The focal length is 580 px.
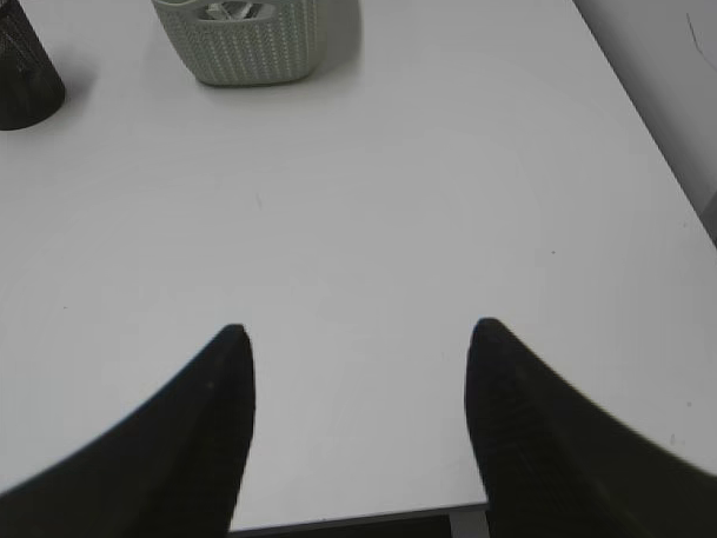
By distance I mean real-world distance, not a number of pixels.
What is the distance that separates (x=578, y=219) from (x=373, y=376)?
0.192 m

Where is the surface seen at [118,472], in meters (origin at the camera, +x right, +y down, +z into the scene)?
(-0.029, 0.024, 0.071)

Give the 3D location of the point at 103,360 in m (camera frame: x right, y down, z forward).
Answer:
(-0.162, 0.058, 0.374)

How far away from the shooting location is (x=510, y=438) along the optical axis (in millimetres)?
94

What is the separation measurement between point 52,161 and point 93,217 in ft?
0.265

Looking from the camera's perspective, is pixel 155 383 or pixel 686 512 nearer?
pixel 686 512

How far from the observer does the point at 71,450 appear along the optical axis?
34.2cm

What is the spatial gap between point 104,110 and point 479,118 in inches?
13.13

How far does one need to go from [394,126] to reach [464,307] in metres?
0.186

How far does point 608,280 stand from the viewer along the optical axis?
386 mm

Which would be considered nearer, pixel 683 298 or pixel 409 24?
pixel 683 298

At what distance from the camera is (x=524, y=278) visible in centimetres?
39.1

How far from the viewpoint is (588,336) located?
364 millimetres

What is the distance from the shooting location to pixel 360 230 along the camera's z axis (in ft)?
1.389

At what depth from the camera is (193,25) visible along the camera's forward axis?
0.464 meters

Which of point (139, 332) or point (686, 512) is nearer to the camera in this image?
point (686, 512)

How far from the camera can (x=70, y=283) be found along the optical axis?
41.1 cm
